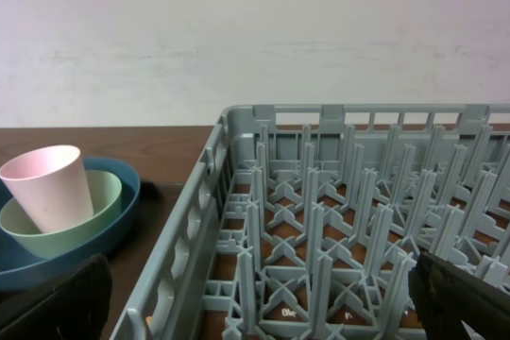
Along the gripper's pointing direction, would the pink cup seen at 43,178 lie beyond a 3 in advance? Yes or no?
Yes.

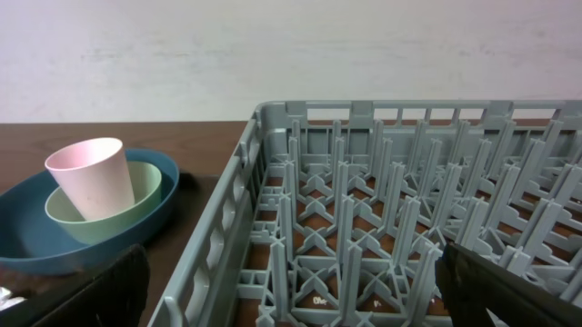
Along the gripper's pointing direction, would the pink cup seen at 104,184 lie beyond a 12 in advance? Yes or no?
No.

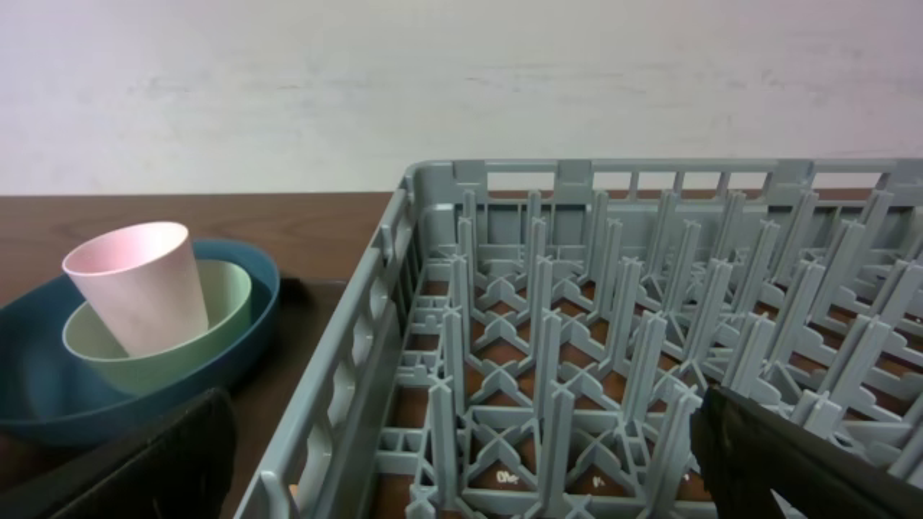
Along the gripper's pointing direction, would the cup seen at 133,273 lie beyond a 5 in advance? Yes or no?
Yes.

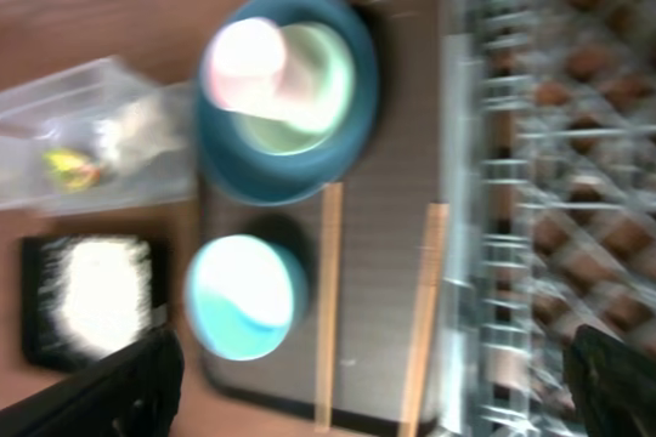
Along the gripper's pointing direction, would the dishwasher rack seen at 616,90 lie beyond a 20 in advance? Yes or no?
No.

